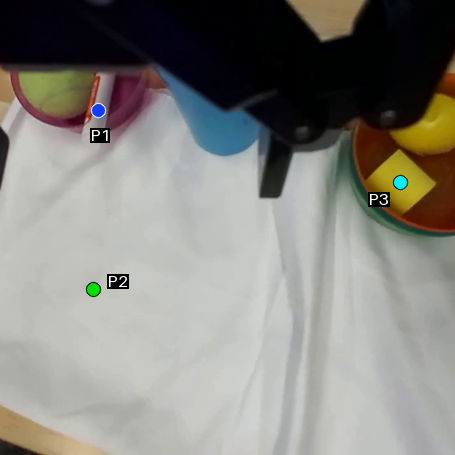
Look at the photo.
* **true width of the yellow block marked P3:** 3.7 centimeters.
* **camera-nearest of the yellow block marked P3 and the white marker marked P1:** The yellow block.
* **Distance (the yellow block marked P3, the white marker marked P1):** 26.1 centimeters.
